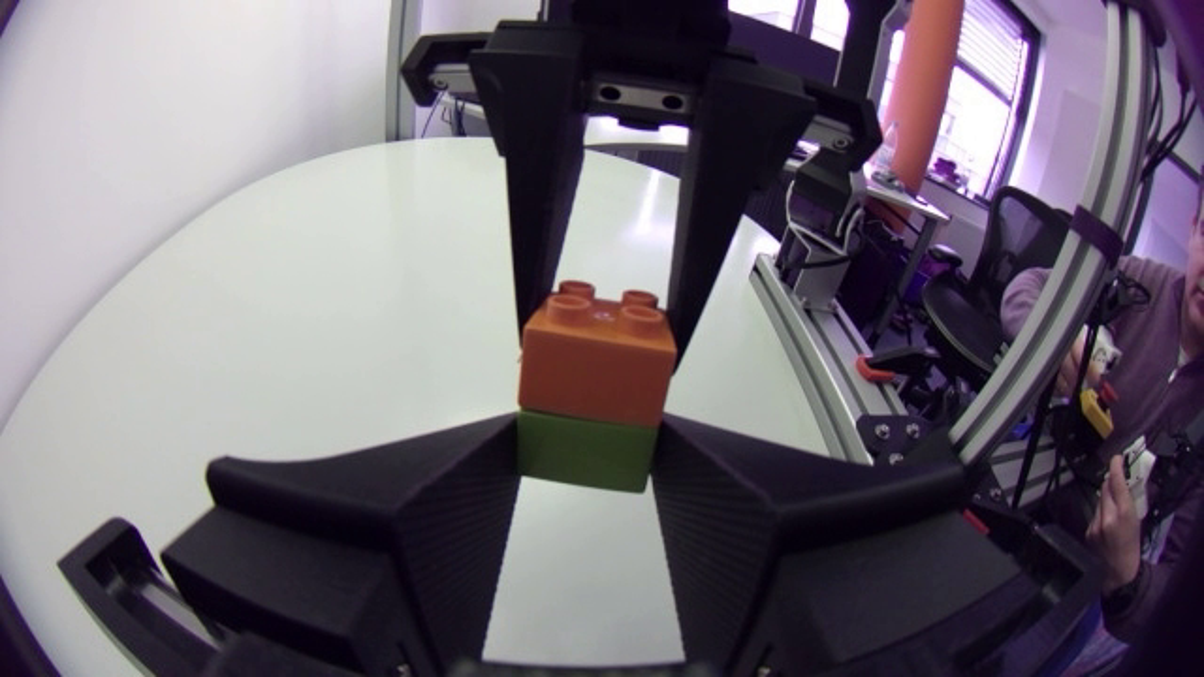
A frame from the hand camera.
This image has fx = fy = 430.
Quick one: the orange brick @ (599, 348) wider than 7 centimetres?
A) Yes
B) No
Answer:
B) No
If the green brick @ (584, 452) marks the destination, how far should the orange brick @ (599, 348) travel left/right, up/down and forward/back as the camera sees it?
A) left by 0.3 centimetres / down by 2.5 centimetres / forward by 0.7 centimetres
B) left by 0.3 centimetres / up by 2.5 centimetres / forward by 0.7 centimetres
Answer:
A) left by 0.3 centimetres / down by 2.5 centimetres / forward by 0.7 centimetres
